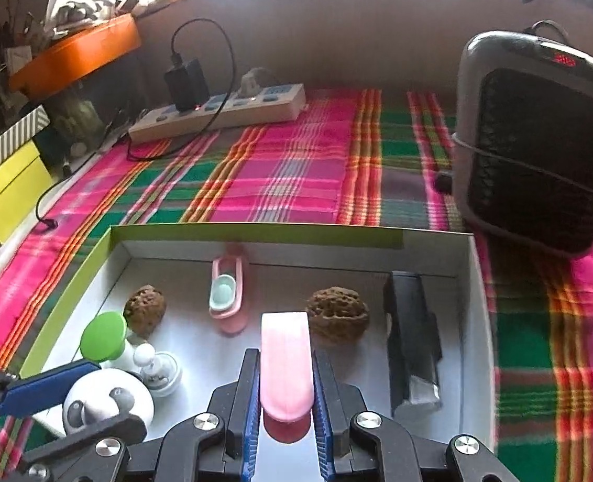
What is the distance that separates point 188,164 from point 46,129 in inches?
15.29

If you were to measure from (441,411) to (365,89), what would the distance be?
1.385 ft

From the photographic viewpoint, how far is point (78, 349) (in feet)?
0.574

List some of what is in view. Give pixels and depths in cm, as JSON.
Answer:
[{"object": "pink strip", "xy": [285, 362], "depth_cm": 10.3}]

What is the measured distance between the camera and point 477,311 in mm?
127

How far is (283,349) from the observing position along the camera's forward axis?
0.107 meters

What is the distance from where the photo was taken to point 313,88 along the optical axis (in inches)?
18.01

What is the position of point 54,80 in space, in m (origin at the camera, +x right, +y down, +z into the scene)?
(-0.384, -0.278, 0.366)

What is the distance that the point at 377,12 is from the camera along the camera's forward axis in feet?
1.193

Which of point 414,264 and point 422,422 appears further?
point 414,264

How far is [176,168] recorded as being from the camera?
334 millimetres

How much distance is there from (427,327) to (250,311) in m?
0.099

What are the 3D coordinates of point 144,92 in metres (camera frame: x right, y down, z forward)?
(-0.294, -0.304, 0.544)

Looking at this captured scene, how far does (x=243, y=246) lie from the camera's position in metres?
0.196

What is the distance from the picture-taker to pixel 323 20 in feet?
1.299

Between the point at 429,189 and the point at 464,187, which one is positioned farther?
the point at 429,189

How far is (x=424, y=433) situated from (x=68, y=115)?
649 millimetres

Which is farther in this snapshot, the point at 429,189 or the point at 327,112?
the point at 327,112
